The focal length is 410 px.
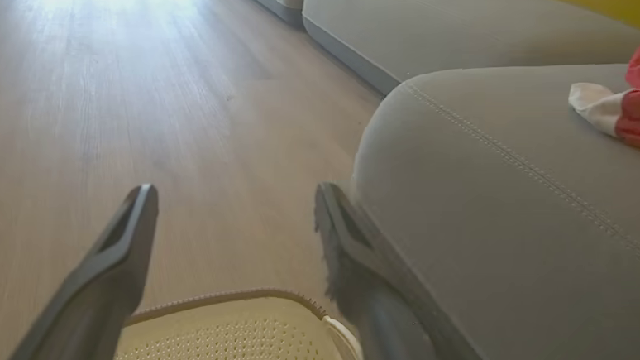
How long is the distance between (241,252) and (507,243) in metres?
0.437

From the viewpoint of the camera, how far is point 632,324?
1.301 ft

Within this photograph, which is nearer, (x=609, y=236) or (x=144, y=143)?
(x=609, y=236)

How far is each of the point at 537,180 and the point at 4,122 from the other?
3.763 ft

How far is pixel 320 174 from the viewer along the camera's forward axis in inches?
39.16

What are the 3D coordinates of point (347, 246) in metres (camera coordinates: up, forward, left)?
(-0.013, 0.085, -0.005)

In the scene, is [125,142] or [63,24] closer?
[125,142]

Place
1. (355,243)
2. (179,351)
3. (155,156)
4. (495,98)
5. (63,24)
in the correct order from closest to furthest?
(355,243)
(179,351)
(495,98)
(155,156)
(63,24)

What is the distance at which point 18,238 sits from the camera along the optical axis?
666 millimetres

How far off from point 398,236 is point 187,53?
116.3 cm

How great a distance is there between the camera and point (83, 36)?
1455mm

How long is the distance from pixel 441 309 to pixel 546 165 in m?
0.230

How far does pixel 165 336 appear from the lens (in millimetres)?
469

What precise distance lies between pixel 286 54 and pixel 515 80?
1.108m

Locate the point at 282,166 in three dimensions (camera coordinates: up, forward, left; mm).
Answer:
(32, 993, 93)

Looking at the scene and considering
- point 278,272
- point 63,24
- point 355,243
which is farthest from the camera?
point 63,24

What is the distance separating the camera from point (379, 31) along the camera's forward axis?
50.56 inches

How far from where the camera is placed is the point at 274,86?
134.4 cm

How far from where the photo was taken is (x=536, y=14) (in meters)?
1.068

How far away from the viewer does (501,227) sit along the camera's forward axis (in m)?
0.499

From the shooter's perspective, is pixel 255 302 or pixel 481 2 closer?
pixel 255 302

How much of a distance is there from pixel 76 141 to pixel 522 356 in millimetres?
961

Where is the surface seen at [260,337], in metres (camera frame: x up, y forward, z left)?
(-0.204, 0.540, 0.078)
